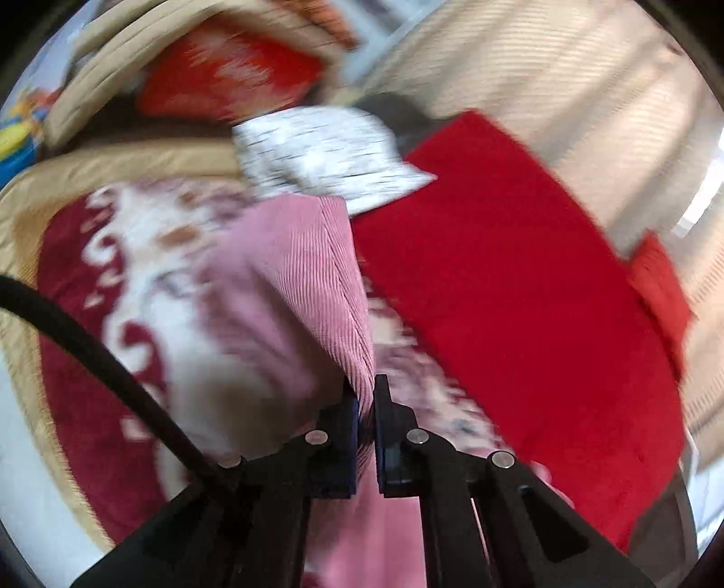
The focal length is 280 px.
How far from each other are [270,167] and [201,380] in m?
0.356

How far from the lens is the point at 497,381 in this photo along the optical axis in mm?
457

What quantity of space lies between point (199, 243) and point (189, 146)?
217 mm

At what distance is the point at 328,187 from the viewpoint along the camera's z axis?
15.59 inches

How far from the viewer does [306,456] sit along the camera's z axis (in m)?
0.068

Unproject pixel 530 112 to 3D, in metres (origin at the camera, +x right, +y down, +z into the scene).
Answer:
(0.549, -0.643, 0.597)

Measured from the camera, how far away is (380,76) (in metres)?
0.755

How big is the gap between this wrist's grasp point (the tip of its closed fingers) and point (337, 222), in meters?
0.083

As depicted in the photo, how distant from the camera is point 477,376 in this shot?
46.1 cm

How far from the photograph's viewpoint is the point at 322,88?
44.1 centimetres

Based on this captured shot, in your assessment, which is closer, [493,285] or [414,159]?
[493,285]

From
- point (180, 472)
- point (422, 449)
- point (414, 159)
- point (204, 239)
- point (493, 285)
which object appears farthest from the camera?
point (414, 159)

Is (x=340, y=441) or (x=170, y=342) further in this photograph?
(x=170, y=342)

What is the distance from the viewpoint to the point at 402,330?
38.9cm

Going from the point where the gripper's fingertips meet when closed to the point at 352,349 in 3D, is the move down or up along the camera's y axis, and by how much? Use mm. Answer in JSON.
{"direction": "up", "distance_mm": 20}

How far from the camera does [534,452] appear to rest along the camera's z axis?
425 millimetres

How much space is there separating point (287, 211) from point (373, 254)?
37.6 centimetres

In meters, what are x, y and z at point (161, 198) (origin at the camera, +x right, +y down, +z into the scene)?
(-0.223, -0.126, 0.233)

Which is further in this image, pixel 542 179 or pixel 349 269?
pixel 542 179

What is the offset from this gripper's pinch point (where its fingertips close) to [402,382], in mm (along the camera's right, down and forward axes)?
(47, 46, 173)

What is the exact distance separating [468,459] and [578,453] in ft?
2.048

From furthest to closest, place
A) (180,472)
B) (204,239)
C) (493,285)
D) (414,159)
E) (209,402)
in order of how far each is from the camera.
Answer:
(414,159), (493,285), (204,239), (209,402), (180,472)

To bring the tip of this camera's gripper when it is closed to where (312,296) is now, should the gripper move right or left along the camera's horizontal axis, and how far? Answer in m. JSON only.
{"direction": "left", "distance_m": 0.019}

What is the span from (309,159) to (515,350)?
19.16 inches

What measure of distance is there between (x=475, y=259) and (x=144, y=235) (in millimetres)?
522

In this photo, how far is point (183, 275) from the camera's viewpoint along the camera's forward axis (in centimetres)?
19.6

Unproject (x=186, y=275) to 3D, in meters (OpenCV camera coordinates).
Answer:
(-0.146, -0.030, 0.199)
